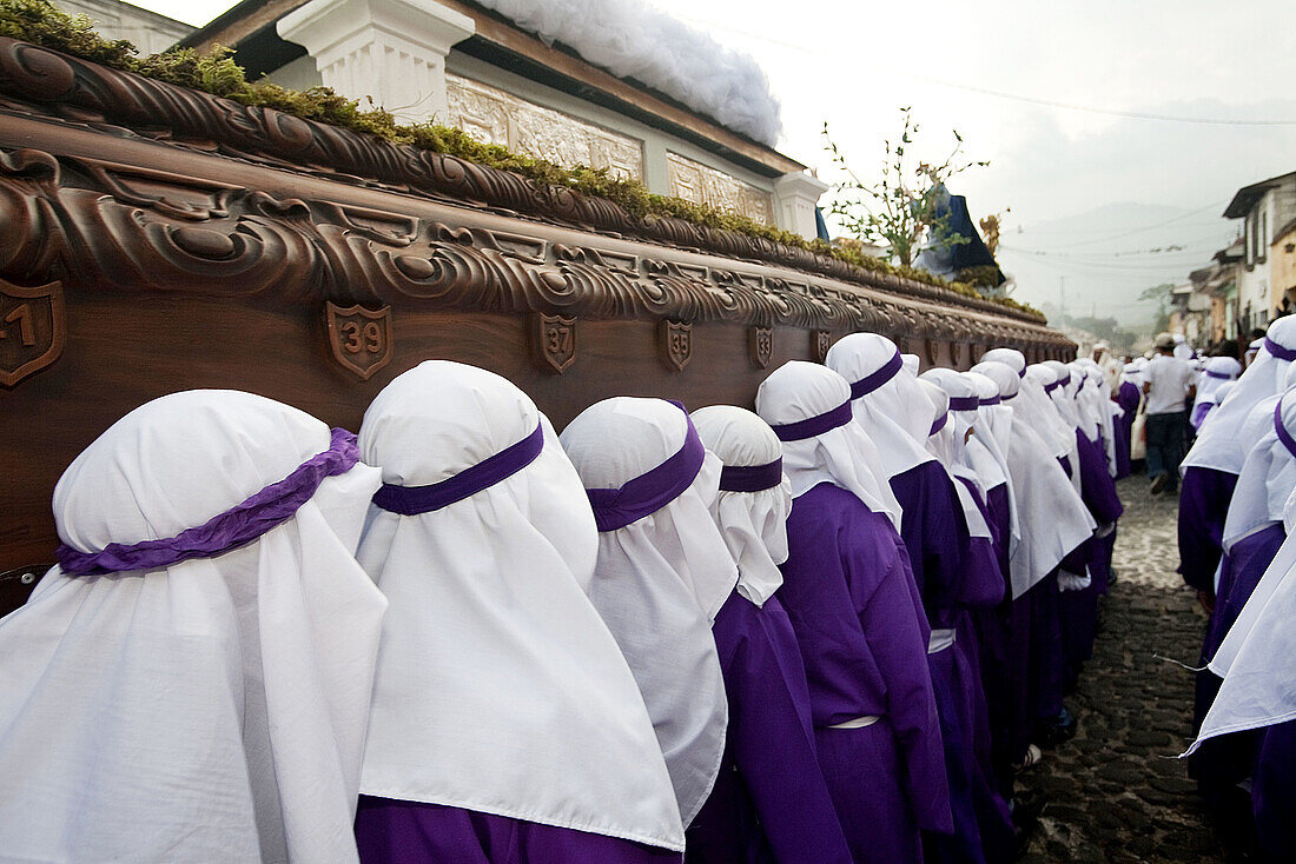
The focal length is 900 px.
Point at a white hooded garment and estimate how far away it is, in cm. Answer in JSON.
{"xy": [497, 624], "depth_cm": 140.5}
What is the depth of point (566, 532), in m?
1.549
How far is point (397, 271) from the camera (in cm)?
164.4
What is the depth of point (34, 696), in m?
1.140
